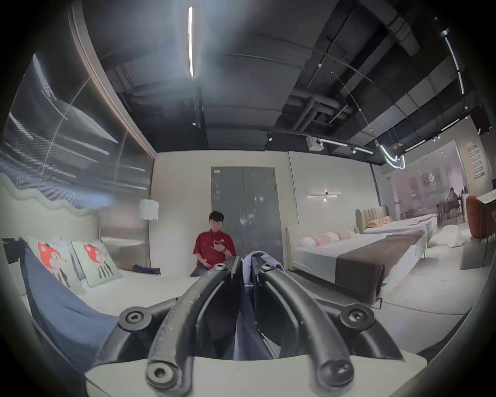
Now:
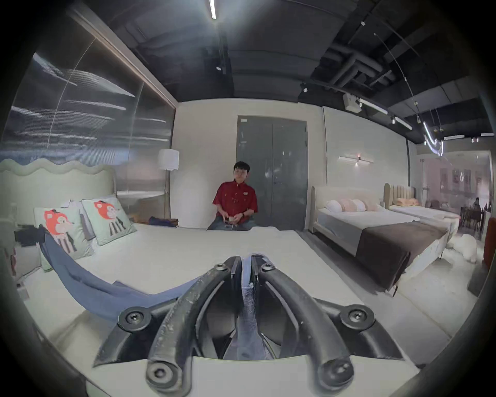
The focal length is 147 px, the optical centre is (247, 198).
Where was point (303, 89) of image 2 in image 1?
[269, 139]
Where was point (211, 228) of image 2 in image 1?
[193, 275]
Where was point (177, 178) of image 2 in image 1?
[156, 228]
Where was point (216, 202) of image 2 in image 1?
[195, 251]
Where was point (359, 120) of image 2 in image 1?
[323, 157]
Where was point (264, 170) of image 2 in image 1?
[239, 217]
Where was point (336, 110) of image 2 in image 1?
[300, 153]
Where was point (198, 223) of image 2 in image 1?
[179, 273]
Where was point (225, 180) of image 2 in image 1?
[202, 230]
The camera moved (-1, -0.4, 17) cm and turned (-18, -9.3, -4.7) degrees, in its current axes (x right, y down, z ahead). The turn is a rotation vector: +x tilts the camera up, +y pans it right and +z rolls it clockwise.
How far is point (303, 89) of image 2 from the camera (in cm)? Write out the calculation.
Match in image 1: (269, 139)
Lens distortion: too large to triangulate
Depth ≈ 186.3 cm
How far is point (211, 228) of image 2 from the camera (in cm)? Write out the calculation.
Match in image 1: (193, 275)
Lens distortion: too large to triangulate
Depth ≈ 141.1 cm
